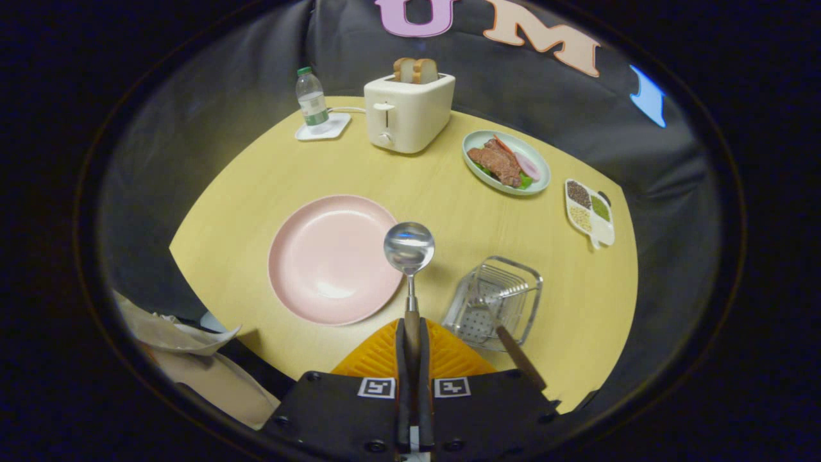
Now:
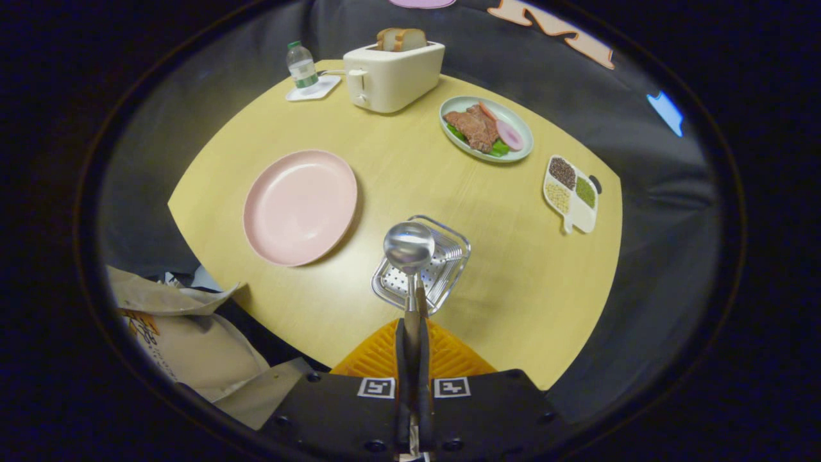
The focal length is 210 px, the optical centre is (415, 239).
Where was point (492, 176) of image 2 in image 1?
[523, 209]
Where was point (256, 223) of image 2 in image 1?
[283, 277]
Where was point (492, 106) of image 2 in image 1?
[505, 139]
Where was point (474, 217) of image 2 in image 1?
[518, 251]
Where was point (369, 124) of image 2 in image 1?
[393, 166]
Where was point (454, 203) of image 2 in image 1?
[497, 241]
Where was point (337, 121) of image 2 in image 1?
[357, 163]
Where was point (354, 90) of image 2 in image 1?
[376, 127]
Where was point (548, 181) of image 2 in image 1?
[569, 206]
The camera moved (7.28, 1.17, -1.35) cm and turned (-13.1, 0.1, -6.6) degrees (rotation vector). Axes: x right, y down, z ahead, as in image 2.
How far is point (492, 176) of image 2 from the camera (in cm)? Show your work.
In image 1: (523, 209)
Lens distortion: too large to triangulate
Estimated depth ≈ 35.0 cm
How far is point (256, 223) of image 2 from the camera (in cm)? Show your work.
In image 1: (283, 277)
Lens distortion: too large to triangulate
Estimated depth ≈ 29.1 cm
